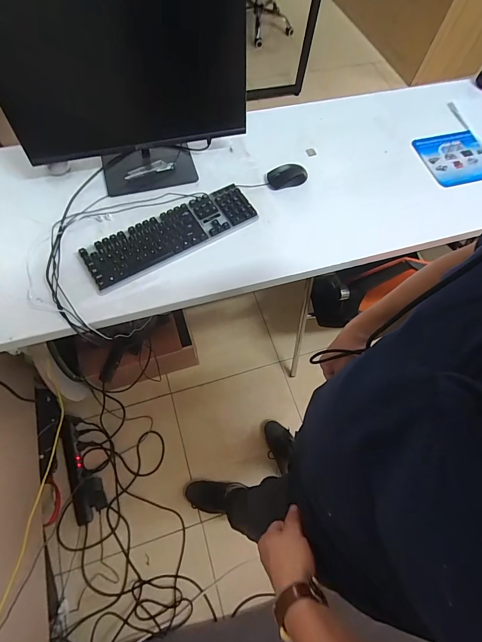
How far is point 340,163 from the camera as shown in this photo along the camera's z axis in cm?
96.1

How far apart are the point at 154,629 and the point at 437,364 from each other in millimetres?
1347

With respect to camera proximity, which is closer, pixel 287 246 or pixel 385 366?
pixel 385 366

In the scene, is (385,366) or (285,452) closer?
(385,366)

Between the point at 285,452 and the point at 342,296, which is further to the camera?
the point at 285,452

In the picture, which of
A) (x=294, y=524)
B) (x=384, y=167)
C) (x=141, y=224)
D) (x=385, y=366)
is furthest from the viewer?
(x=384, y=167)

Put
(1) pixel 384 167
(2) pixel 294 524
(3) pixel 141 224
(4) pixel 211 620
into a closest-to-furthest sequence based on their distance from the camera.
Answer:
(2) pixel 294 524 < (3) pixel 141 224 < (1) pixel 384 167 < (4) pixel 211 620

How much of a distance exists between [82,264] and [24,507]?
0.815m

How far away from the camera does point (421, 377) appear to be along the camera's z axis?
261 mm

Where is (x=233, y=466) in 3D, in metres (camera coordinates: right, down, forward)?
(-0.031, 0.589, 1.316)

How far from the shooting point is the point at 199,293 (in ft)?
2.483

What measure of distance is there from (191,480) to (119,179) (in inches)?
43.26

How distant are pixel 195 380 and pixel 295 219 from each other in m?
0.842

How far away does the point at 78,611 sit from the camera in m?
1.086

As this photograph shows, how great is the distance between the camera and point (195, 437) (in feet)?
4.451

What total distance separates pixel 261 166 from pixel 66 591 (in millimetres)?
1522

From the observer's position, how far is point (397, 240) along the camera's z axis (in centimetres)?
102.9

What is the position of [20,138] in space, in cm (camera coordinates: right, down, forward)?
(-50.1, -41.6, 73.8)

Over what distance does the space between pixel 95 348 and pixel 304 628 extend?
3.265 feet

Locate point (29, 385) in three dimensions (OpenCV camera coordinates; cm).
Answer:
(-72.9, 22.2, 111.8)

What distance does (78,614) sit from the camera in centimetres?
108.1

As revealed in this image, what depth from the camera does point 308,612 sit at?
38.1cm

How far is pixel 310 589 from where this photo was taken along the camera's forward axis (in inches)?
16.63
